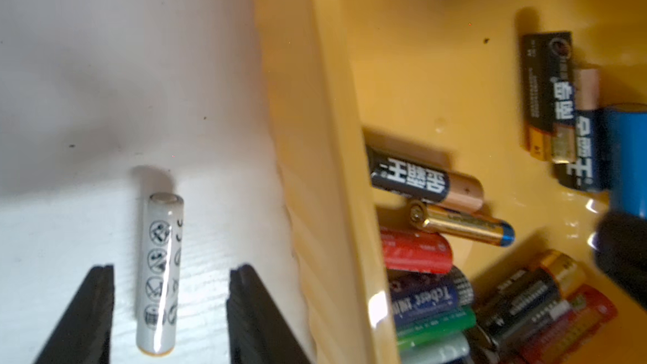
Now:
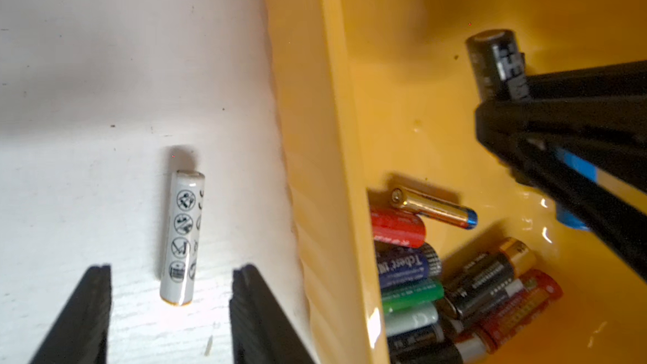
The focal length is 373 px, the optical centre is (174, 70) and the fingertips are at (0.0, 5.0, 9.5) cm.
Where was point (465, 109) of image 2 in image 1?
[496, 101]
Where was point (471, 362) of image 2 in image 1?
out of view
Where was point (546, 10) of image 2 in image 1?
out of view
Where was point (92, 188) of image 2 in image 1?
[51, 220]
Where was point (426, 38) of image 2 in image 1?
[447, 20]
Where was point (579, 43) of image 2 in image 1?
[637, 16]
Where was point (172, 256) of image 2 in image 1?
[147, 299]
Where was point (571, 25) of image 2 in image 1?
out of view
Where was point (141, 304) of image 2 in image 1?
[117, 349]
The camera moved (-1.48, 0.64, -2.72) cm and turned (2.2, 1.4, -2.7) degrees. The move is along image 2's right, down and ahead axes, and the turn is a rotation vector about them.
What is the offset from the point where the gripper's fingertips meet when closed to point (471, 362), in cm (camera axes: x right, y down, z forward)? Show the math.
In image 1: out of view, so can't triangulate
Depth ≈ 17.3 cm
Right of the camera ≈ 13.9 cm
Down from the camera ≈ 12.8 cm
Offset = (right, down, depth) − fingertips = (13.9, 12.8, 17.3) − (0.0, 5.0, 9.5) = (13.9, 7.8, 7.8) cm
Would closing now pinch that exact spot? no
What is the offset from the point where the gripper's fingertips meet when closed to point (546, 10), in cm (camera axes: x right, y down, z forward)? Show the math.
In image 1: out of view, so can't triangulate
Depth ≈ 18.1 cm
Right of the camera ≈ 18.2 cm
Down from the camera ≈ -2.7 cm
Offset = (right, down, depth) − fingertips = (18.2, -2.7, 18.1) − (0.0, 5.0, 9.5) = (18.2, -7.7, 8.6) cm
Would closing now pinch that exact spot? no
